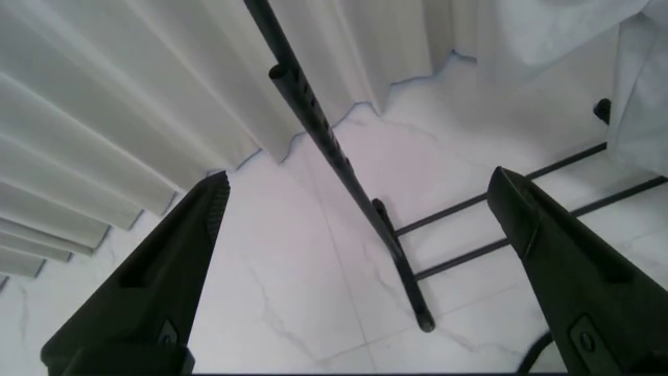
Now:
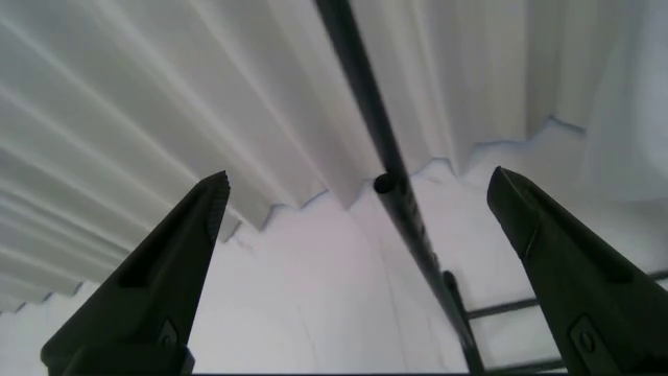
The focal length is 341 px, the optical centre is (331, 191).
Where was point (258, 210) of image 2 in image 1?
[193, 178]
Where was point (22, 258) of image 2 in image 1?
out of view
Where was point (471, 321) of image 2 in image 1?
[399, 237]
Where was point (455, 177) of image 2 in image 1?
[378, 117]
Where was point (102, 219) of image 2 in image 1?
[21, 206]
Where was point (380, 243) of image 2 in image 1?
[315, 188]
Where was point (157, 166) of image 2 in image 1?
[74, 139]
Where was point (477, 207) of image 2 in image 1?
[397, 141]
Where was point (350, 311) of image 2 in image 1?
[294, 252]
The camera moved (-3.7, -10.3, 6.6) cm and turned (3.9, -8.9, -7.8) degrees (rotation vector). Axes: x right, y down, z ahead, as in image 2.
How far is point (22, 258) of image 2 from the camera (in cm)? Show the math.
In image 1: out of view, so can't triangulate
Depth by eye ≈ 140.7 cm
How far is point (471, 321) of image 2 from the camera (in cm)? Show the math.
In image 1: (399, 237)
Lens distortion: small
With the camera's turn undone = (399, 237) rotated by (-3.9, 8.9, 7.8) degrees = (448, 277)
Parallax in y = 277 - 321 = -44 px
Pixels from centre = 277 - 191 = 86 px
Depth = (focal length · move down - pixels from centre · move ahead) / parallax = (341 · (-10.3) - 86 · 6.6) / (-44) = (-3512.3 - 567.6) / (-44) = -4079.9 / (-44) = 92.7 cm
